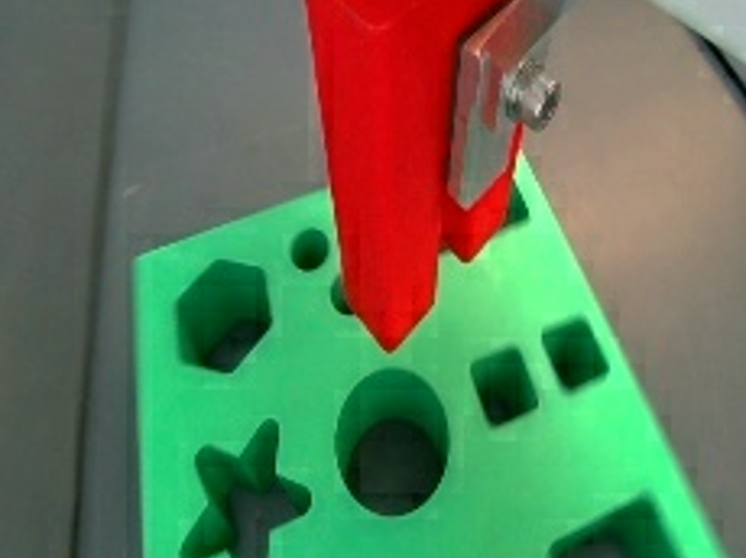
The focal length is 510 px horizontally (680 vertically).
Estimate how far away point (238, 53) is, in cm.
43.4
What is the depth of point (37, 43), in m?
0.368
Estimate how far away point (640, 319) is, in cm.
31.6
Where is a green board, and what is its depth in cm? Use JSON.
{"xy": [530, 491], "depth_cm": 22.2}
